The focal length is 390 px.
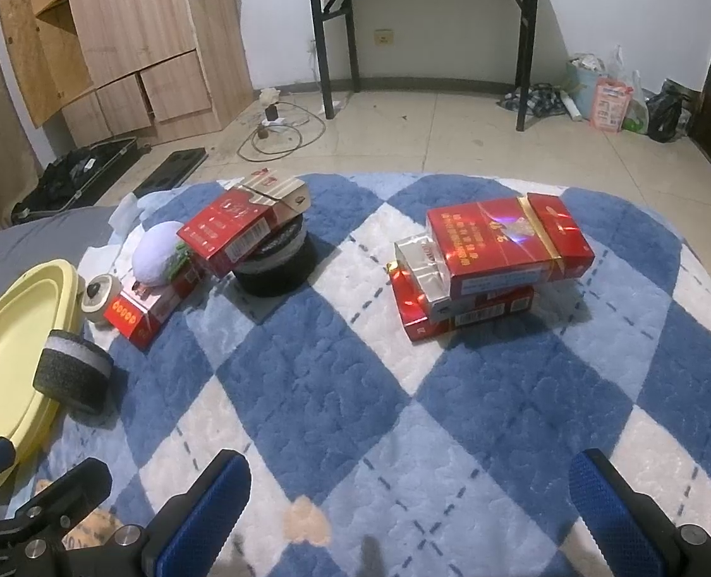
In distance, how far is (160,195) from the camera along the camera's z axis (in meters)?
0.508

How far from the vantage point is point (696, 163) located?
1.257 meters

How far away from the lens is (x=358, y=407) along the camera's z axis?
0.259m

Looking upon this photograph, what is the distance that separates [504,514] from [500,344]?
0.399 ft

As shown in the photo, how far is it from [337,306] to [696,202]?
1538mm

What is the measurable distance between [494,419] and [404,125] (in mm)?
1547

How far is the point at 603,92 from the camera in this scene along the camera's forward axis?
134.7 cm

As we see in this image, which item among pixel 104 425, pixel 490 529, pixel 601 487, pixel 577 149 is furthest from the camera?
pixel 577 149

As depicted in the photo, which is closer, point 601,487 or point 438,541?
point 601,487

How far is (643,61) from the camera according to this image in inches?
52.31

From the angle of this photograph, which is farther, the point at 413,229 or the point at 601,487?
the point at 413,229

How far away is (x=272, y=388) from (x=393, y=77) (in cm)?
192.8

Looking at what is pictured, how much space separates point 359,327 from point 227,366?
0.358 feet

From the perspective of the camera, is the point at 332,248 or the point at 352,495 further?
the point at 332,248

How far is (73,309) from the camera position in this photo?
36.4 centimetres

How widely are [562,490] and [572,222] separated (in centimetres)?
17.3

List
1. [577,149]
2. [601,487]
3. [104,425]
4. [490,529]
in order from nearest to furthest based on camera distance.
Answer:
[601,487] < [490,529] < [104,425] < [577,149]

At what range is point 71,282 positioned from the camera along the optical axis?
0.377 meters

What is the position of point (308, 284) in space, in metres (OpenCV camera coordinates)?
(-0.040, -0.004, 0.342)

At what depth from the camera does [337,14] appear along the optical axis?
146.2cm

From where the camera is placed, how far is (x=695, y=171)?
121.3 centimetres

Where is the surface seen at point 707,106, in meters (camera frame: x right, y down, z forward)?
(1.653, -0.992, 1.216)

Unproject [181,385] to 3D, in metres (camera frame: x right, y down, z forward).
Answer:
(-0.145, 0.075, 0.300)
